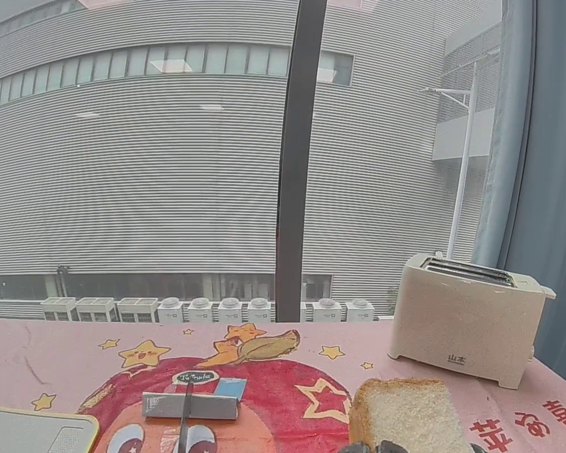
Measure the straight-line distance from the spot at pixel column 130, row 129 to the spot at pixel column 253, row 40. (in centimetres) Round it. 43 centimetres
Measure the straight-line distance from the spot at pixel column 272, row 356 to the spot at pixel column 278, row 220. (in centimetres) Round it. 45 centimetres
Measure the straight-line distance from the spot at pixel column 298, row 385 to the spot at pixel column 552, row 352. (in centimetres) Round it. 113 centimetres
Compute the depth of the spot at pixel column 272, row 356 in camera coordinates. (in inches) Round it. 18 inches
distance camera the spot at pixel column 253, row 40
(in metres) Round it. 0.85 metres
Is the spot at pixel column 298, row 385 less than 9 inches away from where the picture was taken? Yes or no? No
